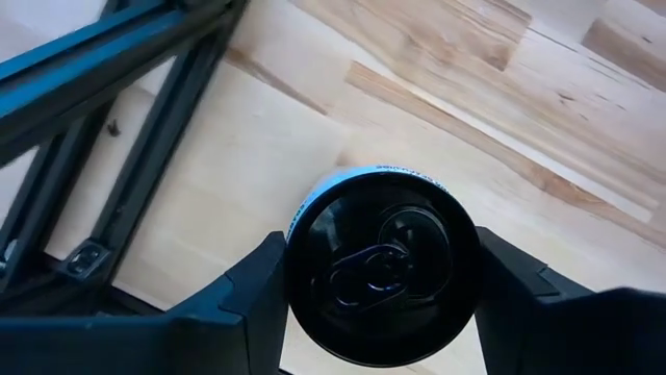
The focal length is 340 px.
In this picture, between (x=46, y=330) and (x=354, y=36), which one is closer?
(x=46, y=330)

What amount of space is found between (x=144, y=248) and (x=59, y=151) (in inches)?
3.37

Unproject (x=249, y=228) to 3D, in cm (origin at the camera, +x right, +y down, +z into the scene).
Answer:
(-6.3, 2.8, 24.8)

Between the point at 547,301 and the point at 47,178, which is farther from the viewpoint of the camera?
the point at 47,178

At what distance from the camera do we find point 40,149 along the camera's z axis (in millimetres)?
229

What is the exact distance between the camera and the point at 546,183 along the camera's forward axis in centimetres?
25.1

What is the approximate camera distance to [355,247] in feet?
0.30

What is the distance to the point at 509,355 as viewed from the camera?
7.0 cm

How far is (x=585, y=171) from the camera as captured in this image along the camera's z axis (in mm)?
251

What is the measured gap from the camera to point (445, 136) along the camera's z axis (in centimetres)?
24.6

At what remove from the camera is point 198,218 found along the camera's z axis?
0.25 m

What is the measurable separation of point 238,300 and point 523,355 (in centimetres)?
5.6

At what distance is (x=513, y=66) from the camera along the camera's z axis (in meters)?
0.24

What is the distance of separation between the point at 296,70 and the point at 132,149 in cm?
12.5

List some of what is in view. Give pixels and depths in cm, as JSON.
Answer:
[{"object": "canned beverage", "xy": [380, 273], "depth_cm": 9.0}]

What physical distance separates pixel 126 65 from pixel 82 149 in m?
0.11

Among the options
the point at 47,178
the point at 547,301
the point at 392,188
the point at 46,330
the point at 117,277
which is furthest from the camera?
the point at 117,277

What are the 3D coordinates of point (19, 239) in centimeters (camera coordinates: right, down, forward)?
(-21.9, 3.4, 23.1)
